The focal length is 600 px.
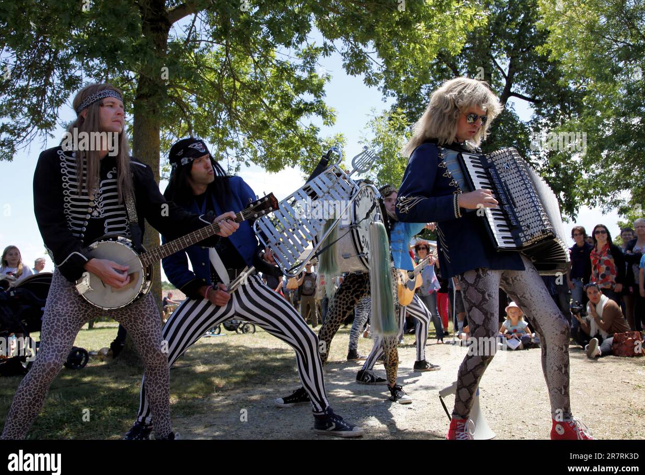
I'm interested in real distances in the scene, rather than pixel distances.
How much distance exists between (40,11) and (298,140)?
477cm

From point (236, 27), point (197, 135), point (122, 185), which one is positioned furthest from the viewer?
point (197, 135)

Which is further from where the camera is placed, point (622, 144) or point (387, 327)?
point (622, 144)

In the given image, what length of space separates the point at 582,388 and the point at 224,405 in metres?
3.57

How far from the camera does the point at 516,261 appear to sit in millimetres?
3792

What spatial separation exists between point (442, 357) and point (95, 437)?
5639 millimetres

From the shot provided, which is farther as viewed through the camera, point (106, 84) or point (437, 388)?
point (437, 388)

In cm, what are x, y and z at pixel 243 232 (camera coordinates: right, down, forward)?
(-58, -3, 444)

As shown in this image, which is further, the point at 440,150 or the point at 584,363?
the point at 584,363

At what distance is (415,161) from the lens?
12.7ft

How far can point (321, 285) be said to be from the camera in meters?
13.0

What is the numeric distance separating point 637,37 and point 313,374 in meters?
14.4

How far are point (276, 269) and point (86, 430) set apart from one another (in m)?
2.11

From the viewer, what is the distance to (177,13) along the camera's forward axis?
343 inches

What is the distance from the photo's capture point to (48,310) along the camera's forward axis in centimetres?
348

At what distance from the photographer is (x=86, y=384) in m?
6.98

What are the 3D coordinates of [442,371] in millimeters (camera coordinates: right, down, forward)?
(1519, 1692, 7645)

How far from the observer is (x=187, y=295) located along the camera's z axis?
4355mm

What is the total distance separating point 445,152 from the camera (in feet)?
12.7

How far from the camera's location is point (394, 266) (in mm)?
6293

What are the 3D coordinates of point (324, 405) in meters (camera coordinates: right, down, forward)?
(0.02, 1.23, 4.42)

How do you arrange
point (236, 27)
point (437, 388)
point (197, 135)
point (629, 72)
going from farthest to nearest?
point (629, 72) → point (197, 135) → point (236, 27) → point (437, 388)

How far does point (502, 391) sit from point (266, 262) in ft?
9.88
